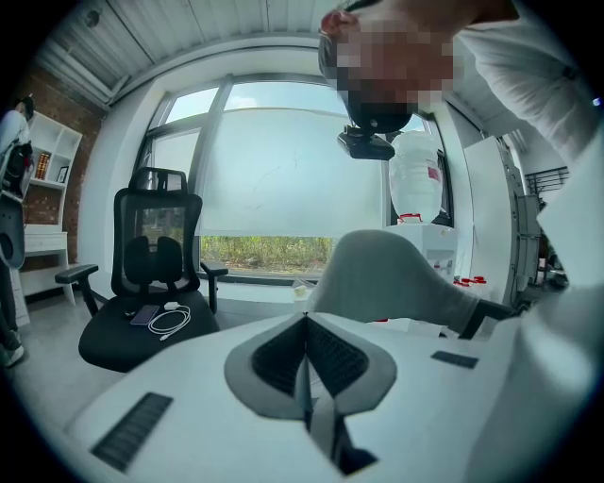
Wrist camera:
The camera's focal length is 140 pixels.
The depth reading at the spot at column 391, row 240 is 38.2 cm.
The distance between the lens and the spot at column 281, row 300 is 85.0 cm.
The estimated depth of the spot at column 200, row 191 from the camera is 104.6 cm.
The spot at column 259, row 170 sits 108.5 cm from the camera.
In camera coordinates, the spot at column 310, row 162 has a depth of 110.5 cm.
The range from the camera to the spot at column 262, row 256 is 113.9 cm.
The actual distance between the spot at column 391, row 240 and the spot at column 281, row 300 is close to 71.7 cm.
